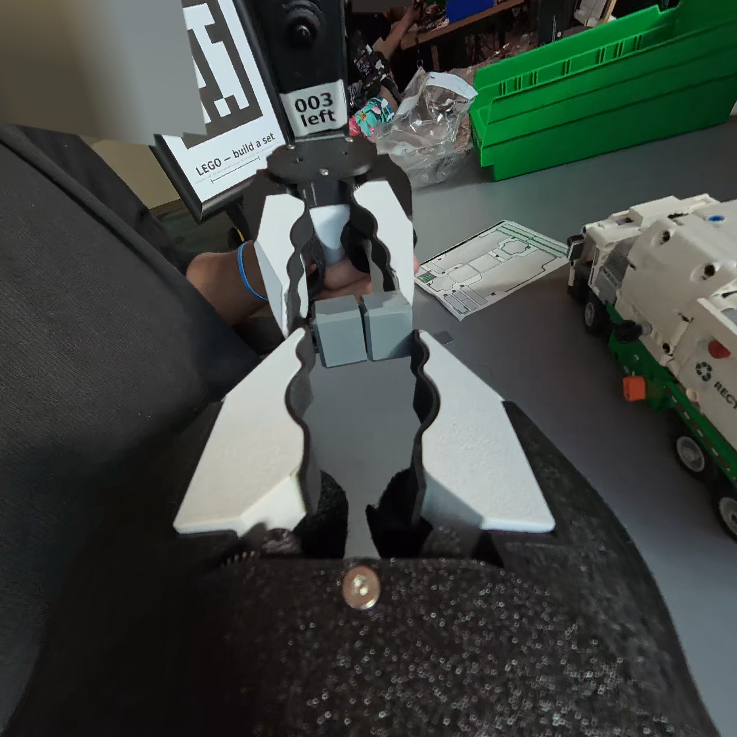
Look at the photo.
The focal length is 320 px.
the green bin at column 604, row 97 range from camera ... 38.0 cm
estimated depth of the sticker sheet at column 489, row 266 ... 34.4 cm
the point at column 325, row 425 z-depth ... 27.0 cm
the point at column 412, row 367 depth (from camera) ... 13.0 cm
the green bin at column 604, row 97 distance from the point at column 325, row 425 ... 50.1 cm
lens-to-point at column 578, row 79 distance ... 36.8 cm
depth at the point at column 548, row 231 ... 35.5 cm
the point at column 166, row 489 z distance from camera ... 6.9 cm
